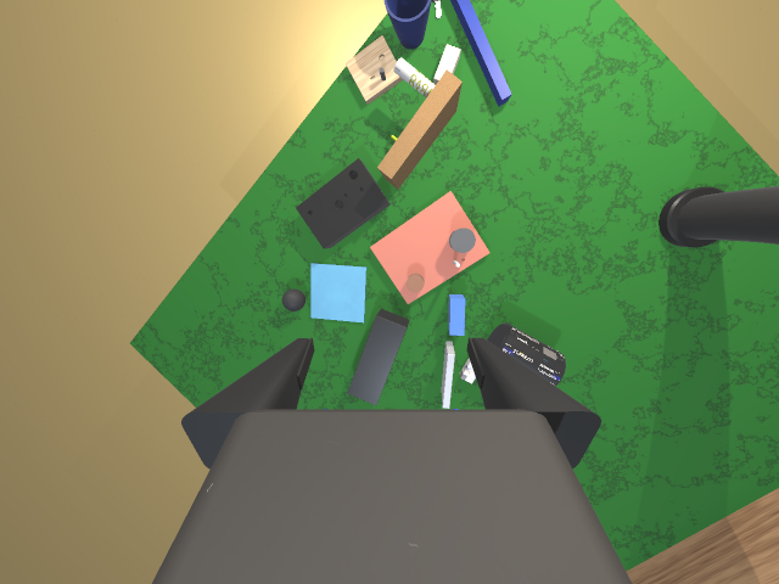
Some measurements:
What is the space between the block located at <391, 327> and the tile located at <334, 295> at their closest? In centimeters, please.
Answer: Around 2.1 cm
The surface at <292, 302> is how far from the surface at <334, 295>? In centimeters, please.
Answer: Around 7.6 cm
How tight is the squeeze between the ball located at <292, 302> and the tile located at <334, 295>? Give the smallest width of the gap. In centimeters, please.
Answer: Around 1.0 cm
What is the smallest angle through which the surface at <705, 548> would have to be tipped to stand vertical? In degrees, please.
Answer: Around 0°
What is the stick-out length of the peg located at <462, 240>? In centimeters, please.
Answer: Around 3.8 cm
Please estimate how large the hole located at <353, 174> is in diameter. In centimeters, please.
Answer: Around 1.5 cm
